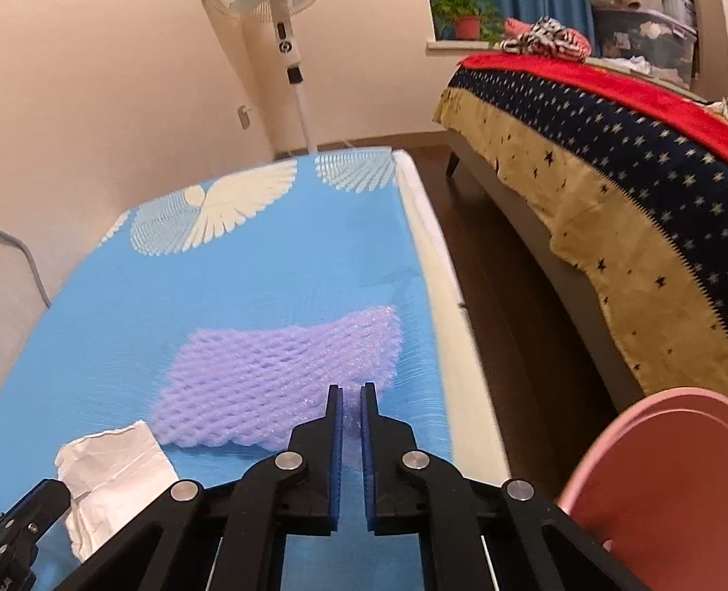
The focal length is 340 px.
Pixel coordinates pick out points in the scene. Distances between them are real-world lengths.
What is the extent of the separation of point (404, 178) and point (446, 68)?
1.28 meters

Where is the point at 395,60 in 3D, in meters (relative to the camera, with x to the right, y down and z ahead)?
(0.145, -1.004, 1.180)

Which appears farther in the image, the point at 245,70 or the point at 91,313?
the point at 245,70

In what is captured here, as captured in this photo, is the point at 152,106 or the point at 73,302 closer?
the point at 73,302

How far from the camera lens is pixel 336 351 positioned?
178mm

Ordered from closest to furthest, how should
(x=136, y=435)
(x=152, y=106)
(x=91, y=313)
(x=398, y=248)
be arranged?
(x=136, y=435)
(x=398, y=248)
(x=91, y=313)
(x=152, y=106)

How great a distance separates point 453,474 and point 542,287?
2.535 ft

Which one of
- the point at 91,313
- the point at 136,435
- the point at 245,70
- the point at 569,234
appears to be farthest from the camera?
the point at 245,70

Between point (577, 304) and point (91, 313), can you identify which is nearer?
point (91, 313)

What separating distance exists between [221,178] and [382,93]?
1126 mm

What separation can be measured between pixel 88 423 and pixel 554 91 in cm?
67.4

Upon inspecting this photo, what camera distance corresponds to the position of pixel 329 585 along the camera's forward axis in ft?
0.33

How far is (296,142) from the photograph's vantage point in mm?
1402

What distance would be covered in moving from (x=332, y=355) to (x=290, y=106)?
4.703 ft

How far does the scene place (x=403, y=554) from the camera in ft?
0.34

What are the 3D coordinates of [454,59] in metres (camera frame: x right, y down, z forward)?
(0.406, -1.046, 1.188)

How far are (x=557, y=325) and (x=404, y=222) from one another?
53.9 cm

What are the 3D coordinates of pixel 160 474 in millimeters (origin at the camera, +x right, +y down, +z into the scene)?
(-112, 98, 142)

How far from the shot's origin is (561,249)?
0.42 m

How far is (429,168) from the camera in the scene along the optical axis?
4.220 feet

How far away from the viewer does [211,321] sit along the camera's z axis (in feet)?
0.78

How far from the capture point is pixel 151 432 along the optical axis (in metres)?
0.16

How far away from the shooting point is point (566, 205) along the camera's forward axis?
39.1cm
